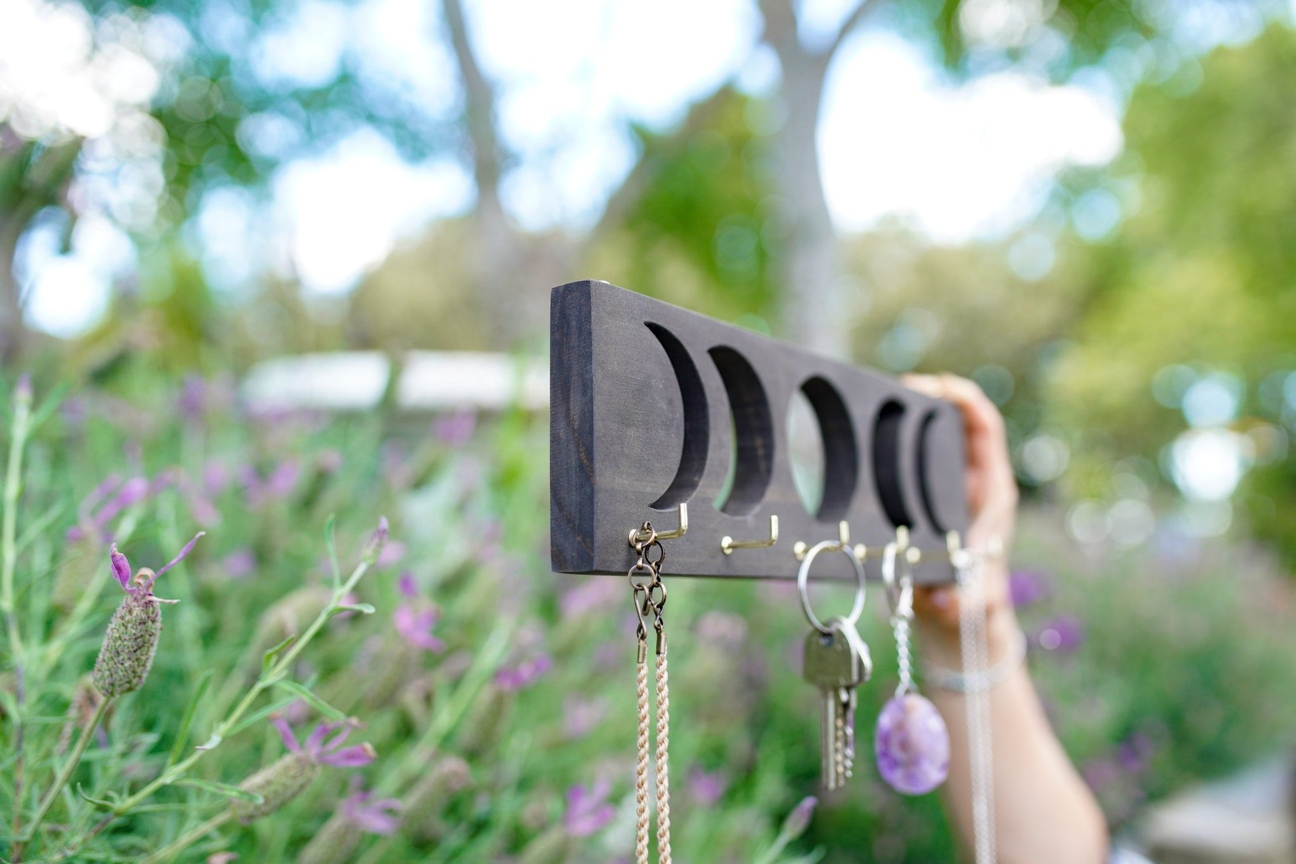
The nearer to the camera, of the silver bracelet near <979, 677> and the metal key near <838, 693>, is the metal key.
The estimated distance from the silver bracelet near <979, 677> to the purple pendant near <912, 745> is 18 centimeters.
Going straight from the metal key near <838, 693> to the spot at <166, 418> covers 45 centimeters.
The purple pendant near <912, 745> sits 41 centimeters from the camera.
